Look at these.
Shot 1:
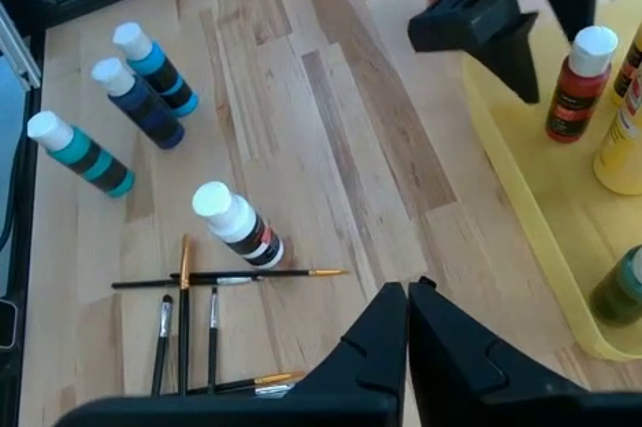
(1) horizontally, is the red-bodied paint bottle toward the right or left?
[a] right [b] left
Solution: [a]
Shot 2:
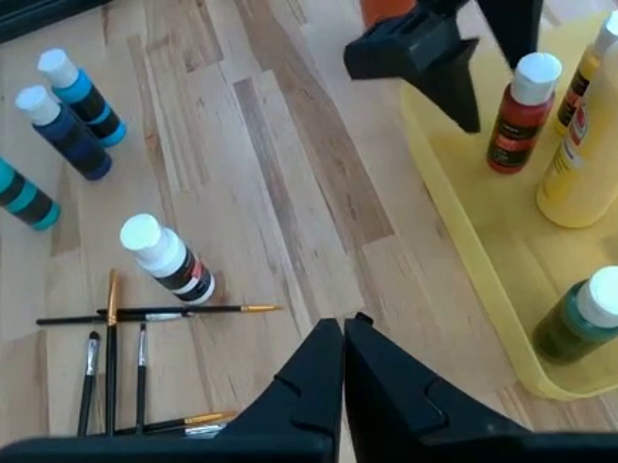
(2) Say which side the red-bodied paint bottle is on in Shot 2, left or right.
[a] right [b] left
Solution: [a]
